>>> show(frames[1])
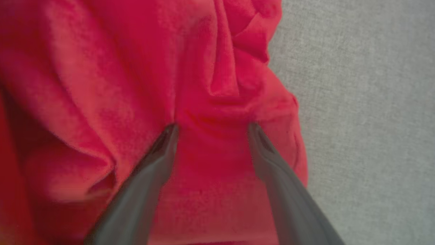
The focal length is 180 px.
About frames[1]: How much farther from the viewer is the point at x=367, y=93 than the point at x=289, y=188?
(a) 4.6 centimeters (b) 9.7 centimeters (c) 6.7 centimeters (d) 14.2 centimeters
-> a
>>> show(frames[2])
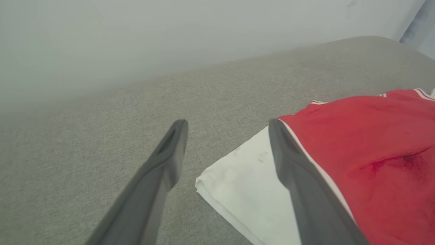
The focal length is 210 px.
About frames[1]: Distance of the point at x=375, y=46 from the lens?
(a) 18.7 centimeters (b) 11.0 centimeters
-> b
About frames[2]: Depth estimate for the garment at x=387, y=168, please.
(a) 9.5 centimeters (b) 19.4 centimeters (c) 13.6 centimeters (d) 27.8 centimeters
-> b
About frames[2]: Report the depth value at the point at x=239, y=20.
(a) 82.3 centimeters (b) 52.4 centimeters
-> b
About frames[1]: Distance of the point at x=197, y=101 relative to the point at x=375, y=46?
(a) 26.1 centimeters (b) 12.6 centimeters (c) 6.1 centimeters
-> b
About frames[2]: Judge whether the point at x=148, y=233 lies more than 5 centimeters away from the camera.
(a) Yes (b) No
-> a
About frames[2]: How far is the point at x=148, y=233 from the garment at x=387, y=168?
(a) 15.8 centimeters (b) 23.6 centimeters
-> b
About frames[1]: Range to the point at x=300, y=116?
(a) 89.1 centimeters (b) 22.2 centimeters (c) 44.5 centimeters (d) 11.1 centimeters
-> d
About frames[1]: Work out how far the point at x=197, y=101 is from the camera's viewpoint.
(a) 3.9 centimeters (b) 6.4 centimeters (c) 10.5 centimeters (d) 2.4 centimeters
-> c
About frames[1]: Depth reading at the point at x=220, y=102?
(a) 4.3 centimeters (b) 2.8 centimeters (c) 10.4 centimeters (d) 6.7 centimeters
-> c
